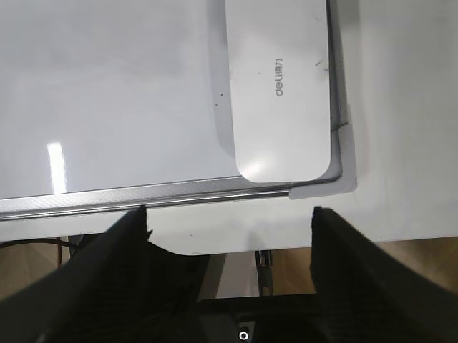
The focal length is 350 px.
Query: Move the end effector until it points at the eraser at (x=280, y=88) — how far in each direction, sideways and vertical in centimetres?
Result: Right by 3.5 centimetres / up by 2.3 centimetres
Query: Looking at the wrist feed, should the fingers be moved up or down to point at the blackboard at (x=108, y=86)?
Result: Up
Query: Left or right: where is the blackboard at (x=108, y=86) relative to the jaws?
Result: Left
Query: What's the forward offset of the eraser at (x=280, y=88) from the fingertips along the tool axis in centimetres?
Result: 11.3 centimetres
